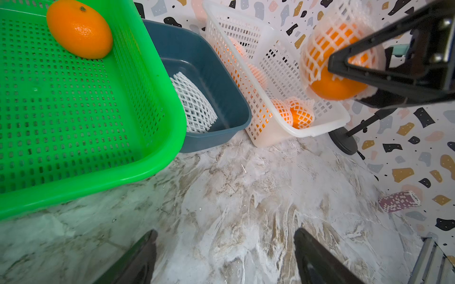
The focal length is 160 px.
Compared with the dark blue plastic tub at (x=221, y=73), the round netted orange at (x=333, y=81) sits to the right in the photo.
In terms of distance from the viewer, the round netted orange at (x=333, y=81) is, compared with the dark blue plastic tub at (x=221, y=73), closer.
